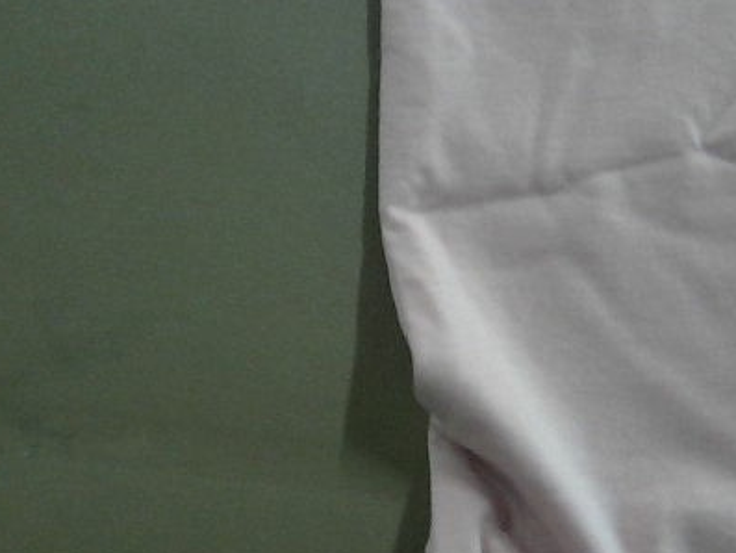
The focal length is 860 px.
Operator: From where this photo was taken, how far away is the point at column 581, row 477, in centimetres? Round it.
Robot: 17 centimetres
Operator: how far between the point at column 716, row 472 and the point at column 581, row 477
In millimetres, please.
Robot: 29 millimetres
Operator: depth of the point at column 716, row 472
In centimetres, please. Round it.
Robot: 17 centimetres
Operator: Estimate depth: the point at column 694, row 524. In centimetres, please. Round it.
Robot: 17 centimetres
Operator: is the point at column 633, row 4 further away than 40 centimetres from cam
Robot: No
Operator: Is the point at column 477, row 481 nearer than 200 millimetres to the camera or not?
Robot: Yes
